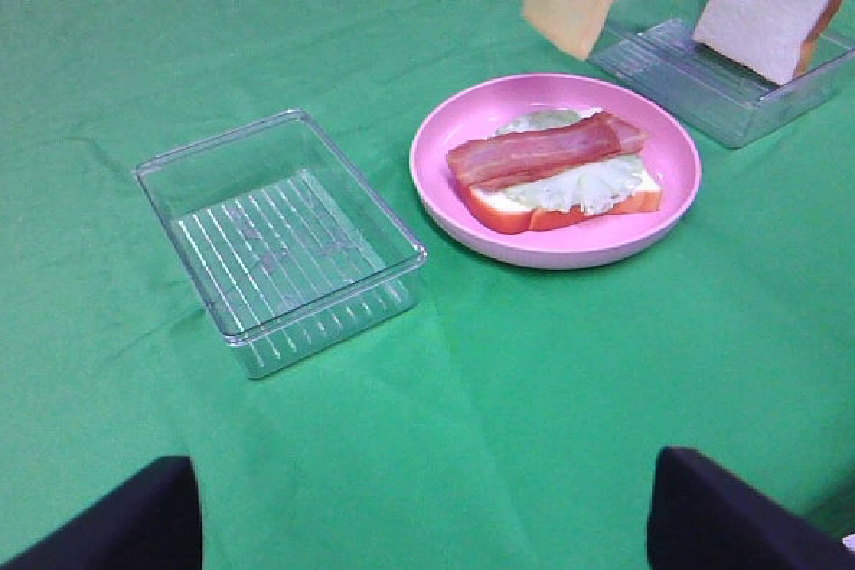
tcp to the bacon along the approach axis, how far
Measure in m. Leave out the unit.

0.420

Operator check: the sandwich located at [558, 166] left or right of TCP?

right

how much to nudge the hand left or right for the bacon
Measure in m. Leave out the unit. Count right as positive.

0.061

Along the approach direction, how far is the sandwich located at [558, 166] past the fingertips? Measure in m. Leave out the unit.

0.419

